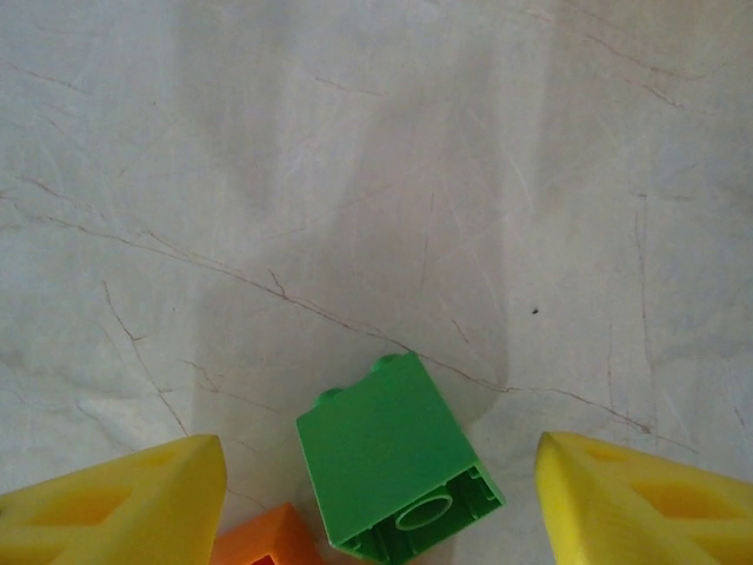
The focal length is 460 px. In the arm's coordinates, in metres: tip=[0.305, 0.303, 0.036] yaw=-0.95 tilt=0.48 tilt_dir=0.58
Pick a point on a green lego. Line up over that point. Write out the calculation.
Green lego: at (401, 482)
Spot straight below the gripper: (378, 458)
Gap right in the picture ≈ 0.005 m
Gap up in the picture ≈ -0.003 m
Picture right, in the arm's axes = (cos(yaw), sin(yaw)) = (cos(-0.95), sin(-0.95)) = (0.582, -0.813)
Picture up, in the arm's axes = (-sin(yaw), cos(yaw)) = (0.813, 0.582)
Move = gap right * picture right + gap up * picture up = 0.005 * (0.582, -0.813) + (-0.003) * (0.813, 0.582) = (0.000, -0.006) m
New position = tip + move = (0.305, 0.303) + (0.000, -0.006) = (0.305, 0.297) m
Length of the move = sqrt(0.000^2 + (-0.006)^2) = 0.006 m
Lined up before moving (within 0.02 m)? 0.006 < 0.02, so yes
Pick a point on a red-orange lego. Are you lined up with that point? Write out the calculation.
Red-orange lego: at (275, 538)
Spot straight below the gripper: (378, 458)
Gap right in the picture ≈ -0.022 m
Gap up in the picture ≈ -0.019 m
Picture right, in the arm's axes = (cos(yaw), sin(yaw)) = (cos(-0.95), sin(-0.95)) = (0.582, -0.813)
Picture up, in the arm's axes = (-sin(yaw), cos(yaw)) = (0.813, 0.582)
Move = gap right * picture right + gap up * picture up = -0.022 * (0.582, -0.813) + (-0.019) * (0.813, 0.582) = (-0.028, 0.007) m
New position = tip + move = (0.305, 0.303) + (-0.028, 0.007) = (0.277, 0.310) m
Length of the move = sqrt((-0.028)^2 + 0.007^2) = 0.029 m
Lined up (within 0.02 m)? 0.029 >= 0.02, so no
